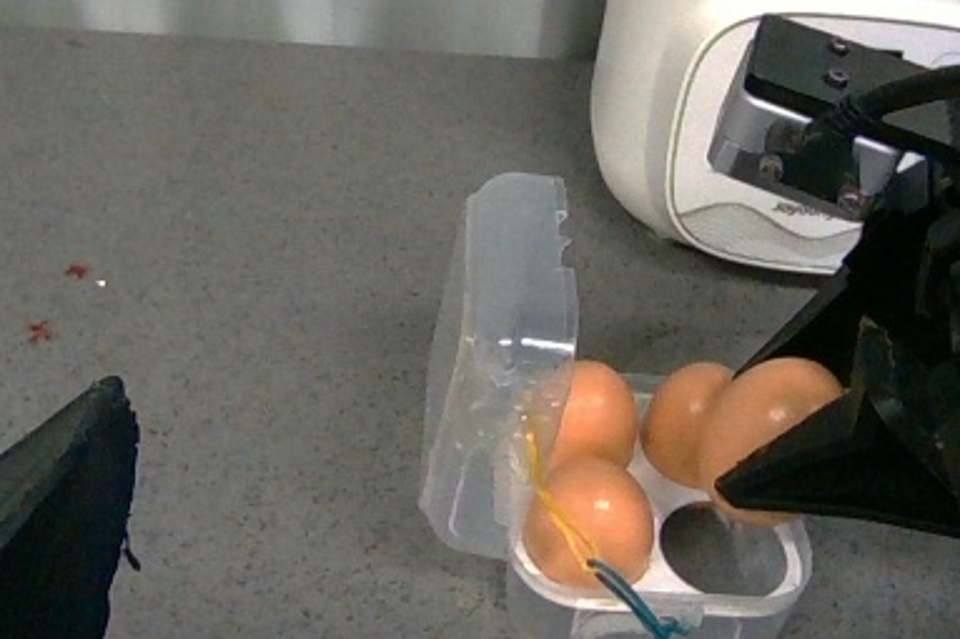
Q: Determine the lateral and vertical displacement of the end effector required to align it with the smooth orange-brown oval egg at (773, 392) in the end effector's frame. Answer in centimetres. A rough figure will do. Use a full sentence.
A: The sideways and vertical offset from the gripper's axis to the smooth orange-brown oval egg at (773, 392) is 9 centimetres right and 12 centimetres down.
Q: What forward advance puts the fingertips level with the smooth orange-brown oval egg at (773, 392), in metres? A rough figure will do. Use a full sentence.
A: The remaining forward travel before the fingers are even with the smooth orange-brown oval egg at (773, 392) is 0.15 metres.
